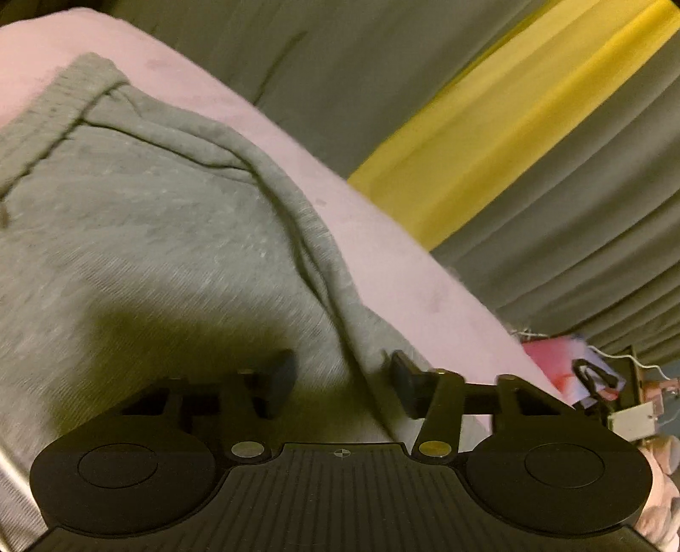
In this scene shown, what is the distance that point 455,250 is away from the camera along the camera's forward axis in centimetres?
108.1

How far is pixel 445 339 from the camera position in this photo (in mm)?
289

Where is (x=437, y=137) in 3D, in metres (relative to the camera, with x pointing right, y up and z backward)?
(0.270, 0.412, -0.818)

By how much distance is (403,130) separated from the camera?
2.738 ft

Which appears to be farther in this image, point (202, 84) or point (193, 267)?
point (202, 84)

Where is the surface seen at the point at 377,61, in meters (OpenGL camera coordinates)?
(0.096, 0.610, -0.728)

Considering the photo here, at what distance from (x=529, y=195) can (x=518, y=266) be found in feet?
0.933

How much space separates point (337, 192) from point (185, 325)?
0.211 m

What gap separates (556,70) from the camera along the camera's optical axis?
551 mm

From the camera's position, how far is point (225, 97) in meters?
0.260

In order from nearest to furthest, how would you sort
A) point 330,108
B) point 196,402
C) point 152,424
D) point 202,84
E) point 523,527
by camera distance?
point 523,527 → point 152,424 → point 196,402 → point 202,84 → point 330,108

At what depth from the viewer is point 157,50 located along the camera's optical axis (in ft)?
0.753

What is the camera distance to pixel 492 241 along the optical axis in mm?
1006

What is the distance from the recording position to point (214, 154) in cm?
16.3

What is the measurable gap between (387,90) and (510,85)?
0.347 m

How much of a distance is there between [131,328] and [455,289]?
1.037 feet

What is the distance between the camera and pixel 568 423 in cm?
6.0

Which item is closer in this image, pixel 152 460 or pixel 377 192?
pixel 152 460

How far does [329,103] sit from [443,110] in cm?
33.8

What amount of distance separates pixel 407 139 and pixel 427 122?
0.269 ft

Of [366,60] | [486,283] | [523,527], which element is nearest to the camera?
[523,527]

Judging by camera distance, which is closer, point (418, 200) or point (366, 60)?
point (366, 60)

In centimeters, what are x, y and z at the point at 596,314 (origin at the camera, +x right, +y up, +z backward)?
(109.1, -13.8, -104.9)
